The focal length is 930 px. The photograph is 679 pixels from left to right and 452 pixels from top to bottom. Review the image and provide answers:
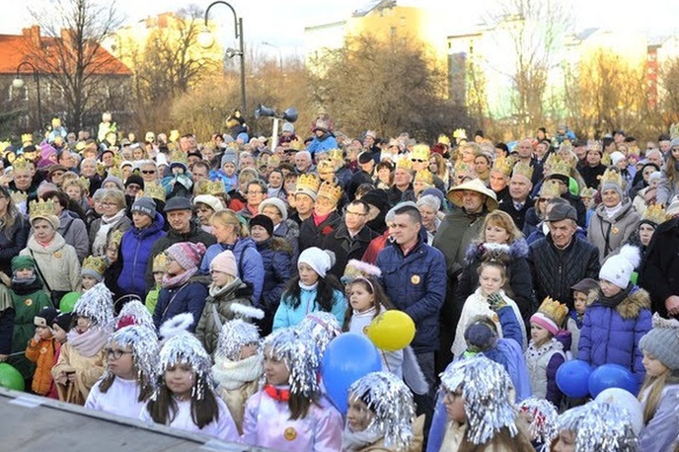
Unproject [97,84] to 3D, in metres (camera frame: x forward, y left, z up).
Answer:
(40.50, 10.50, 6.14)

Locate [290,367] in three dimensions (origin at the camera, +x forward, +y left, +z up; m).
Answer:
(5.25, 0.27, -0.80)

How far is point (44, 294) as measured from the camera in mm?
8387

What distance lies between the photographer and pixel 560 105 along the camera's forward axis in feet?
151

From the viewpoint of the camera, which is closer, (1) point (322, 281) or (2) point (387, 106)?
(1) point (322, 281)

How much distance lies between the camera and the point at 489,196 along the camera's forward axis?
26.3 ft

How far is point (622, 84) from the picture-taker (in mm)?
42108

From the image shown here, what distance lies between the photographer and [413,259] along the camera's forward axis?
7.12 m

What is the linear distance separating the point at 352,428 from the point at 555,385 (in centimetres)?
223

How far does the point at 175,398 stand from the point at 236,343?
721 mm

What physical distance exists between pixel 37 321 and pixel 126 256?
138cm

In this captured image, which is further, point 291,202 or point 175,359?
point 291,202

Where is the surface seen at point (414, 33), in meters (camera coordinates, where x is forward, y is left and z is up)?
(70.32, -5.61, 14.53)

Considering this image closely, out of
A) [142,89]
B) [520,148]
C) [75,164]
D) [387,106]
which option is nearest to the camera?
[520,148]

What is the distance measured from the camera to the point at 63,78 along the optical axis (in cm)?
3622

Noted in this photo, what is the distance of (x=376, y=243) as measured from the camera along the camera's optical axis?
7.97 meters

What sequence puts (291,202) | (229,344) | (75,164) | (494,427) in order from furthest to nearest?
1. (75,164)
2. (291,202)
3. (229,344)
4. (494,427)

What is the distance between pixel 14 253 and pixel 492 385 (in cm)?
642

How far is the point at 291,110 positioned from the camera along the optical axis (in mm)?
20788

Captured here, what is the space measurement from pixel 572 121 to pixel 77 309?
38215 mm

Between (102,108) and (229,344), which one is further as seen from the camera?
(102,108)

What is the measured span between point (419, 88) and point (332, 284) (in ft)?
114

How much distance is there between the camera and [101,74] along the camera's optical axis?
1843 inches
